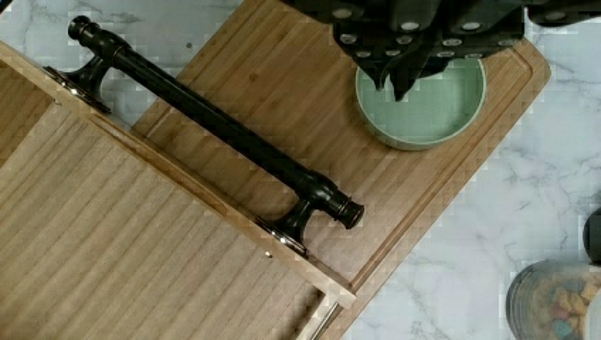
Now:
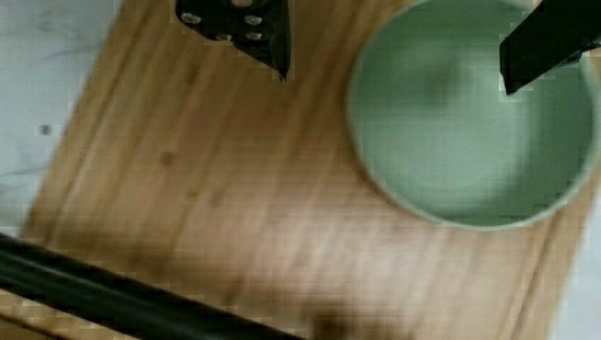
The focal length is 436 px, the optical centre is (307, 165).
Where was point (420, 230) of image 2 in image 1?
[380, 153]
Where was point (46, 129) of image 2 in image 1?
[189, 45]
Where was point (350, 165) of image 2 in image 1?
[352, 108]
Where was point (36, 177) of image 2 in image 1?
[178, 70]
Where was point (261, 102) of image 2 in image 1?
[314, 61]
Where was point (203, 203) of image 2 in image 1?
[266, 105]
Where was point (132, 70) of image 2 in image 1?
[249, 24]
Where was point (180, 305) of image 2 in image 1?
[249, 131]
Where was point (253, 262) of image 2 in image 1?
[283, 144]
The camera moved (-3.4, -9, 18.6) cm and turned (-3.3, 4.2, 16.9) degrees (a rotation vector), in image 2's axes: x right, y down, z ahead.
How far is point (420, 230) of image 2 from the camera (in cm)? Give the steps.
In image 1: (380, 153)
Lens distortion: small
Without the rotation = (380, 153) rotated by (3.3, -4.2, -16.9) degrees = (338, 112)
Shift in y = 112 - 230 = -118 px
Pixels from centre = 112 - 165 = -53 px
Depth = (focal length * move down - pixels from centre * move ahead) / shift = (436 * (-9) - (-53) * 18.6) / (-118) = (-3924 - (-985.8)) / (-118) = -2938.2 / (-118) = 24.9 cm
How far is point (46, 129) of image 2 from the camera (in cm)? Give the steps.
In image 1: (189, 45)
Lens distortion: small
Without the rotation = (189, 45) rotated by (3.3, -4.2, -16.9) degrees = (117, 61)
Shift in x = 117 - 46 = 71 px
Pixels from centre = 117 - 307 = -190 px
Depth = (focal length * move right - pixels from centre * move ahead) / shift = (436 * (-3.4) - (-190) * 18.6) / 71 = (-1482.4 - (-3534)) / 71 = 2051.6 / 71 = 28.9 cm
